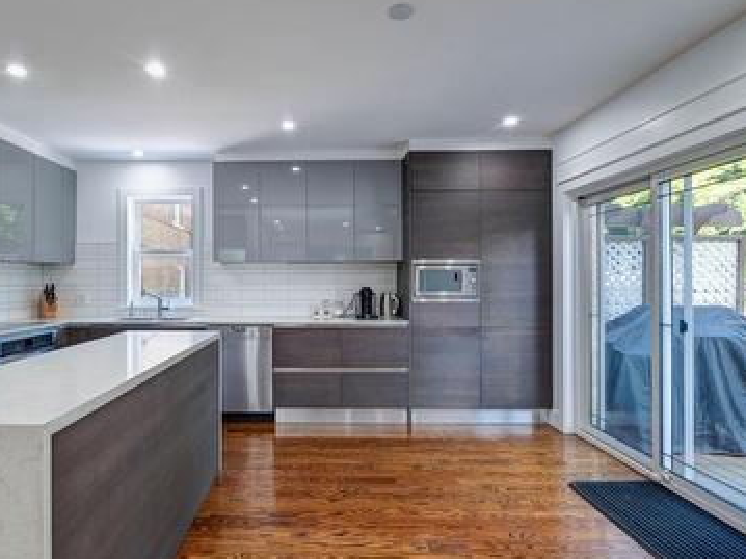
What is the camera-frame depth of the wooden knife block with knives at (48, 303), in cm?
503.3
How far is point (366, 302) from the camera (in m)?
4.891
